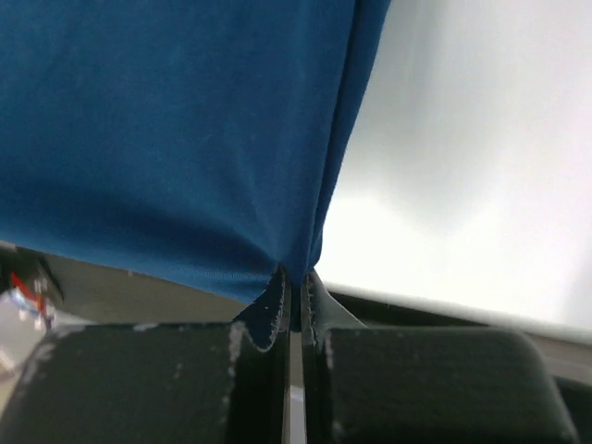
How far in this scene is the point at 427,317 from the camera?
271 mm

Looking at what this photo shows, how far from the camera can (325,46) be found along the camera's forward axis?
0.516ft

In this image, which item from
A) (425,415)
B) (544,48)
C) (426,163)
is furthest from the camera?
(426,163)

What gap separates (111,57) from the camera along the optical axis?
8.41 inches

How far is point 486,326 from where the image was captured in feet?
0.832

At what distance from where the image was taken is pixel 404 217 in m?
0.228

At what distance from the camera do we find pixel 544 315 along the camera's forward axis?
0.760 feet

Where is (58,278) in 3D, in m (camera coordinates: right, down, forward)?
(-0.313, 0.062, 0.466)

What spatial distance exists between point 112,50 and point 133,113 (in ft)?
0.122

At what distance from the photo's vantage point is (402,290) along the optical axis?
0.866ft

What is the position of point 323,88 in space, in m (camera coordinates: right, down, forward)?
(0.010, -0.064, 0.162)

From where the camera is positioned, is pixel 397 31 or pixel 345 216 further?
pixel 345 216

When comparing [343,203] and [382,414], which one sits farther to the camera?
[343,203]

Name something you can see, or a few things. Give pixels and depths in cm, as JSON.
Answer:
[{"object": "cloth", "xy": [176, 129], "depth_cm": 21.4}]

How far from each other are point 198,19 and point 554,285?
25.2 centimetres

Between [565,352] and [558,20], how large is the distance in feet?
0.674

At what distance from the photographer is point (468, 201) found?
207mm

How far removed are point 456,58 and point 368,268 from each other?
0.146m
